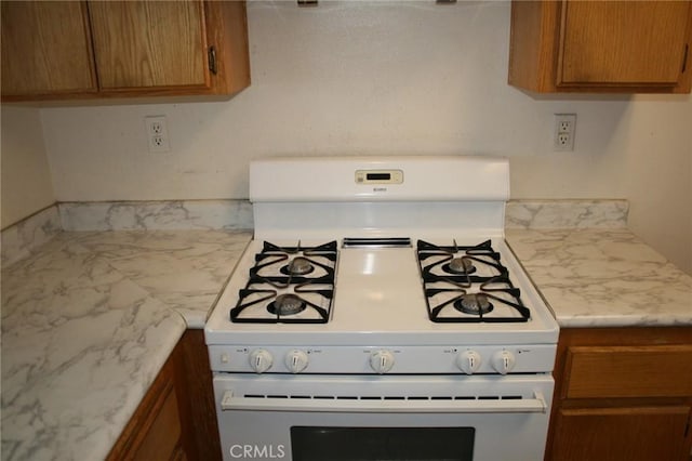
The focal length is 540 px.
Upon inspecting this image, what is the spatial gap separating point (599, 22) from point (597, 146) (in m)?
0.54

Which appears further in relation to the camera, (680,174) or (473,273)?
(680,174)

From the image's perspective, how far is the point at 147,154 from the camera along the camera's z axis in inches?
71.3

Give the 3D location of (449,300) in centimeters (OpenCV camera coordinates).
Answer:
(26, 17, 135)

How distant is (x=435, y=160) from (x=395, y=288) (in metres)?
0.47

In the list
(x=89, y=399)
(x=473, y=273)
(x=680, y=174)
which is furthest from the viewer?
(x=680, y=174)

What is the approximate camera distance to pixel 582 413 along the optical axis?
4.42ft

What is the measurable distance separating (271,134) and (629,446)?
137cm

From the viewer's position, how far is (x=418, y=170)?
1.66 m

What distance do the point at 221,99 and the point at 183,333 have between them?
826 mm

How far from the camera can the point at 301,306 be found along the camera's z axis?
133 cm

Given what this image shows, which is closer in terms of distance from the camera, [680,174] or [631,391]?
[631,391]

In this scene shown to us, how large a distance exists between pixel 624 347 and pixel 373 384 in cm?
61

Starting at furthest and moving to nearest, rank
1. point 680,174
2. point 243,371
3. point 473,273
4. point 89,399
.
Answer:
point 680,174, point 473,273, point 243,371, point 89,399

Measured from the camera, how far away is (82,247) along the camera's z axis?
1718 mm

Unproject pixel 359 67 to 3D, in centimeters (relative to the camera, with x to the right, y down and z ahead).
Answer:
(4, -52, 170)

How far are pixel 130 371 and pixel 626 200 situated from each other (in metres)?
1.61

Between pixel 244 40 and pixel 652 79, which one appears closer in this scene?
pixel 652 79

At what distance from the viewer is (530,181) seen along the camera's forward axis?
1.81 meters

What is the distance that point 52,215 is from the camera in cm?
182

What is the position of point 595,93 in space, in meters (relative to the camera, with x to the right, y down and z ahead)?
(0.73, -0.40, 1.56)

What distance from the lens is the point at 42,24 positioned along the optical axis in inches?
53.3

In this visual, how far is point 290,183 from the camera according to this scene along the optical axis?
167 centimetres
